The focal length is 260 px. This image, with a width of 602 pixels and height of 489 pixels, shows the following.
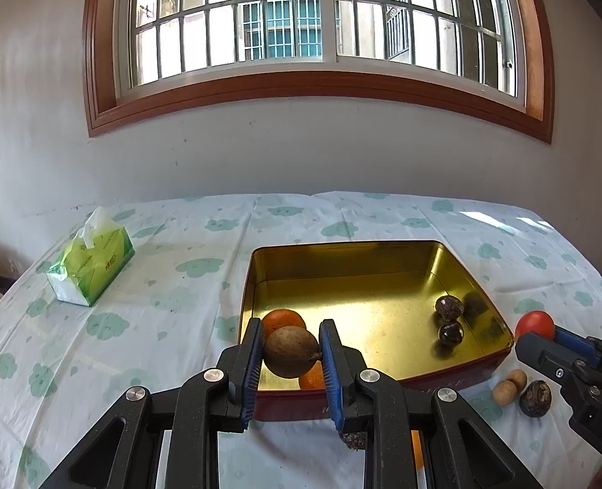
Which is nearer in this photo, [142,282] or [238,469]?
[238,469]

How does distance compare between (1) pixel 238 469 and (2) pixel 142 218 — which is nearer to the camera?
(1) pixel 238 469

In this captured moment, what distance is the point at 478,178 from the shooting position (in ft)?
2.07

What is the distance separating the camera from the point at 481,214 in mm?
494

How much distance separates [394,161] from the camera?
0.63 metres

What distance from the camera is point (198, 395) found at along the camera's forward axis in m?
0.06

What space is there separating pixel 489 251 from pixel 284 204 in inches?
15.64

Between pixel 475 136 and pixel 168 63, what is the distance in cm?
102.6

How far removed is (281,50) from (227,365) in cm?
90.1

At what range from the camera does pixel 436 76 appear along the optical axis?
57.8cm

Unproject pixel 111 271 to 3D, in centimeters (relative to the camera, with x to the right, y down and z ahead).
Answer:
(-27.4, 3.6, 30.4)

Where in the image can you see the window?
(314, 26)

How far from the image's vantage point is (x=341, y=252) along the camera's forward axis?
0.985 ft

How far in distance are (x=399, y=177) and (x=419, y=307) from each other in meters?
0.48

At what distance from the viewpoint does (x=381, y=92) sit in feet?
1.77

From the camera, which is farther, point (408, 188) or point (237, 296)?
point (408, 188)

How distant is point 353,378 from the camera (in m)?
0.08

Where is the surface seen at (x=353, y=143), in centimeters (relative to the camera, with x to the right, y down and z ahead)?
(13.3, -25.6, 61.9)
